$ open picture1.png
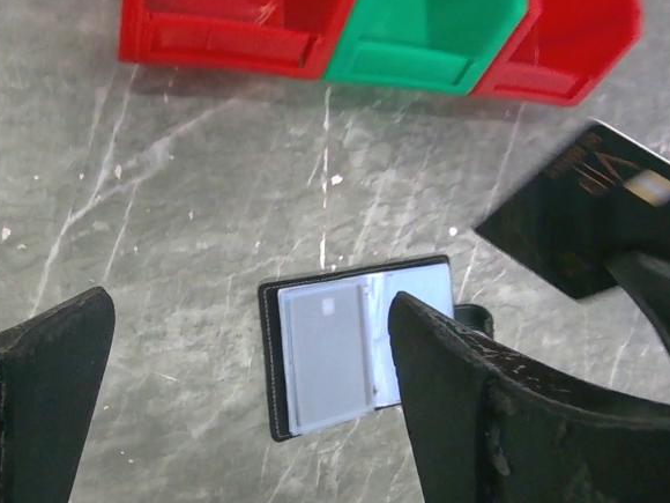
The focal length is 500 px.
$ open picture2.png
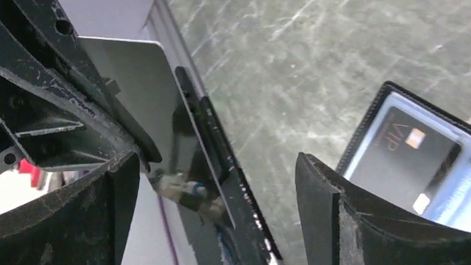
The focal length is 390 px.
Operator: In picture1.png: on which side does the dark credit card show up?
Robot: right
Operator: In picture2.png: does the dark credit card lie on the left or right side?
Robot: right
